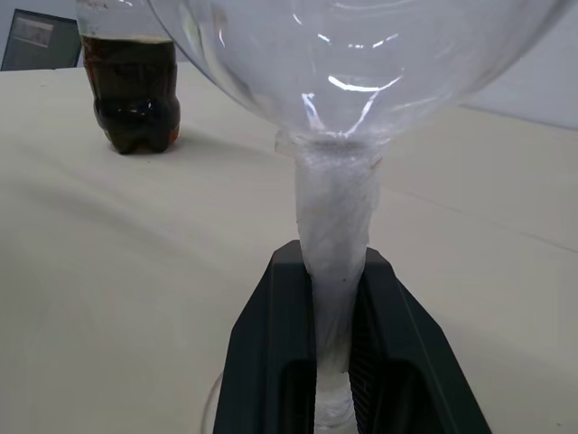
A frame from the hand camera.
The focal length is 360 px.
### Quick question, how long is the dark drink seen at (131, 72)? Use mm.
about 83 mm

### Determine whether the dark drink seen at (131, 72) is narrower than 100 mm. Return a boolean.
true

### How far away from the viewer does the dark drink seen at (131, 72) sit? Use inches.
about 9.7 in

